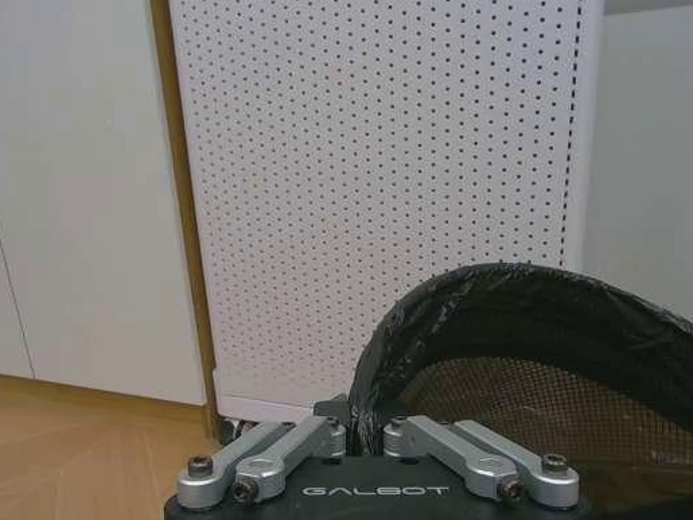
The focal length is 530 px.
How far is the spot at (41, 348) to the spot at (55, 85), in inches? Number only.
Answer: 19.1
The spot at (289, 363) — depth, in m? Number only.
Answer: 0.836
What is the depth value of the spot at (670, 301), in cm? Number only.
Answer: 104.5
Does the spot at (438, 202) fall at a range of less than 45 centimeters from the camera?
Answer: no
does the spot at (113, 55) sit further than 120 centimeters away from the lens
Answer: no
